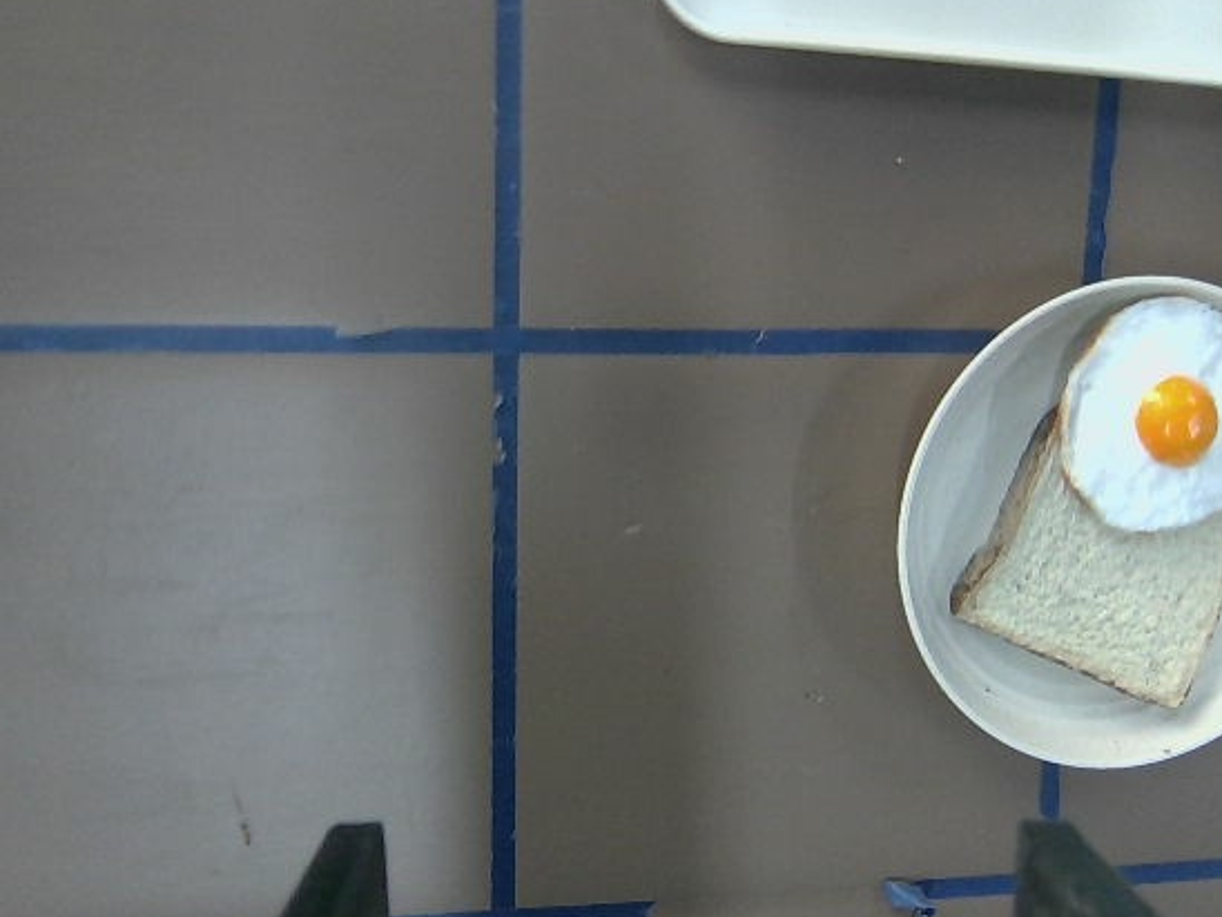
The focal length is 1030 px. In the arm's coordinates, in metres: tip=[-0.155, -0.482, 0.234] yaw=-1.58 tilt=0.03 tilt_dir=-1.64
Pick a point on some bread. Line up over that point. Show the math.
Bread: at (1120, 605)
Spot straight below the gripper: (629, 549)
Error right in the image: about 0.192 m
Error up in the image: about -0.026 m
Image right, in the arm's axes = (cos(yaw), sin(yaw)) = (cos(-1.58), sin(-1.58)) = (-0.009, -1.000)
Image up, in the arm's axes = (-sin(yaw), cos(yaw)) = (1.000, -0.009)
Move = error right * image right + error up * image up = 0.192 * (-0.009, -1.000) + (-0.026) * (1.000, -0.009) = (-0.028, -0.192) m
New position = tip + move = (-0.155, -0.482) + (-0.028, -0.192) = (-0.183, -0.674) m
Length of the move = sqrt((-0.028)^2 + (-0.192)^2) = 0.194 m
Lined up to begin with (within 0.02 m)? 0.194 >= 0.02, so no
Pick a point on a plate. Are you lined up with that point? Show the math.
Plate: at (1049, 712)
Spot straight below the gripper: (629, 549)
Error right in the image: about 0.170 m
Error up in the image: about -0.073 m
Image right, in the arm's axes = (cos(yaw), sin(yaw)) = (cos(-1.58), sin(-1.58)) = (-0.009, -1.000)
Image up, in the arm's axes = (-sin(yaw), cos(yaw)) = (1.000, -0.009)
Move = error right * image right + error up * image up = 0.170 * (-0.009, -1.000) + (-0.073) * (1.000, -0.009) = (-0.075, -0.169) m
New position = tip + move = (-0.155, -0.482) + (-0.075, -0.169) = (-0.230, -0.651) m
Length of the move = sqrt((-0.075)^2 + (-0.169)^2) = 0.185 m
Lined up (within 0.02 m)? 0.185 >= 0.02, so no
